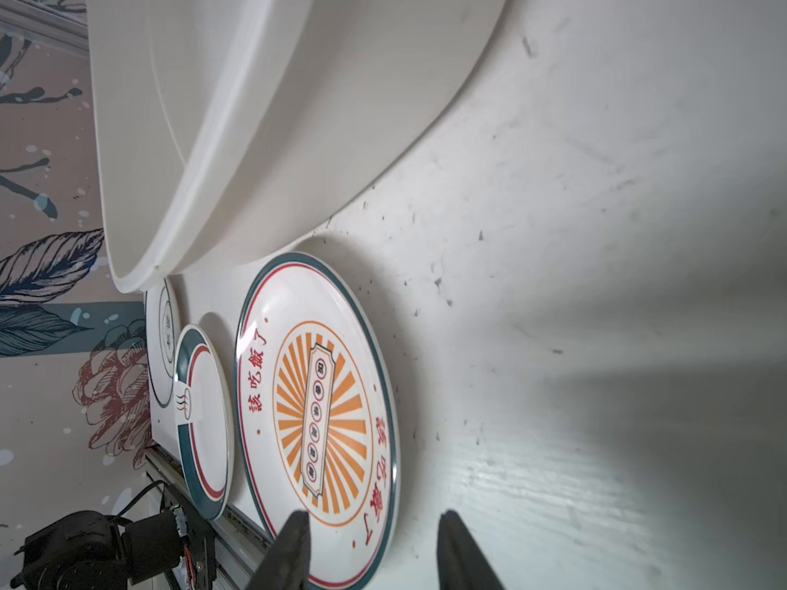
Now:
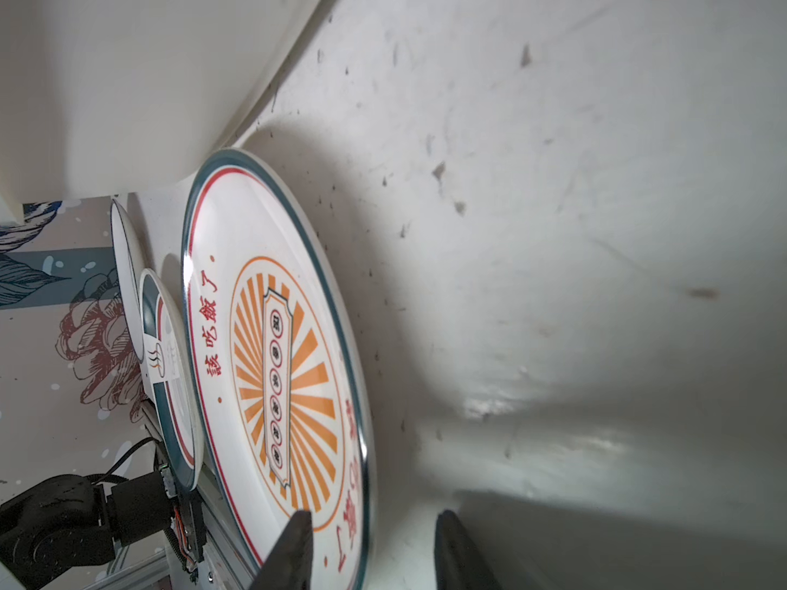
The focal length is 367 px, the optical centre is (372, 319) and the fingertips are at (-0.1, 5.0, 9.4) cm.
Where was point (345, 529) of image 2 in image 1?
[372, 512]
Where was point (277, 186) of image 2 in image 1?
[333, 274]
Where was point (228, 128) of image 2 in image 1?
[292, 234]
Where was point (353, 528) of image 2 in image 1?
[380, 507]
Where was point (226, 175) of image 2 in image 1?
[291, 267]
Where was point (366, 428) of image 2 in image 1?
[395, 433]
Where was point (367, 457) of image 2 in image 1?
[394, 452]
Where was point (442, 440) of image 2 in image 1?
[439, 441]
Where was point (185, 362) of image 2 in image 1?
[227, 401]
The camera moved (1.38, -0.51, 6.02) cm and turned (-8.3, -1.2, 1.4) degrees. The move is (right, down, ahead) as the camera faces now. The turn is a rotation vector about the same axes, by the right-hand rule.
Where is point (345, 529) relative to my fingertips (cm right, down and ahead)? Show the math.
Same point in image 1: (372, 512)
Lens distortion: small
Without the rotation = (372, 512) rotated by (8.3, 1.2, -1.4) degrees = (383, 448)
Disparity in y = 448 - 529 = -81 px
Pixels from centre = 448 - 319 = 129 px
Depth = (focal length · move down - pixels from centre · move ahead) / disparity = (367 · (-0.51) - 129 · 6.02) / (-81) = (-187.17 - 776.58) / (-81) = -963.75 / (-81) = 11.9 cm
Right of the camera ≈ -0.9 cm
Down from the camera ≈ 6.4 cm
From the fingertips = (right, down, depth) - fingertips = (-0.9, 6.4, 11.9) - (-0.1, 5.0, 9.4) = (-0.8, 1.4, 2.5) cm
Between the fingers? no
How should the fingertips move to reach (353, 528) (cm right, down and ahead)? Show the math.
Same point in image 1: (380, 507)
Lens distortion: small
Without the rotation = (380, 507) rotated by (8.3, 1.2, -1.4) degrees = (391, 444)
Disparity in y = 444 - 528 = -84 px
Pixels from centre = 444 - 319 = 125 px
Depth = (focal length · move down - pixels from centre · move ahead) / disparity = (367 · (-0.51) - 125 · 6.02) / (-84) = (-187.17 - 752.5) / (-84) = -939.67 / (-84) = 11.2 cm
Right of the camera ≈ -0.6 cm
Down from the camera ≈ 6.0 cm
From the fingertips = (right, down, depth) - fingertips = (-0.6, 6.0, 11.2) - (-0.1, 5.0, 9.4) = (-0.5, 1.0, 1.8) cm
Between the fingers? maybe
